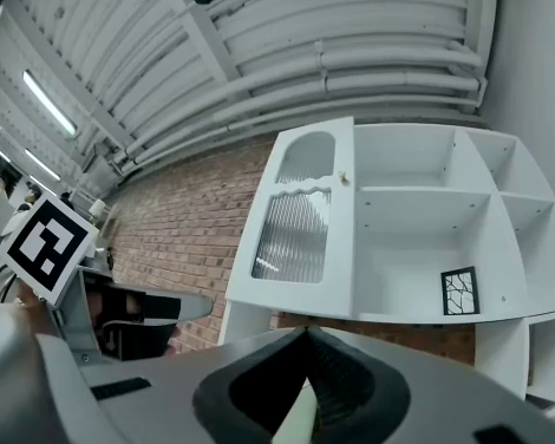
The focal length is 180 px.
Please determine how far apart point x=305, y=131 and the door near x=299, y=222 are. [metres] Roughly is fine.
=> That's roughly 0.38 metres.
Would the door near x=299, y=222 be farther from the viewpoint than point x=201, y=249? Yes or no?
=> no
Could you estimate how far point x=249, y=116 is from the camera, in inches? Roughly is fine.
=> About 52 inches from the camera.
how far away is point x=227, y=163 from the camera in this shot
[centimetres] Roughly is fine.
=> Maybe 136 centimetres.
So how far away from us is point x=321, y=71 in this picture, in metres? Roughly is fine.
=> About 0.92 metres.
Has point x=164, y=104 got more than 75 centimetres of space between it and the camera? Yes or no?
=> yes
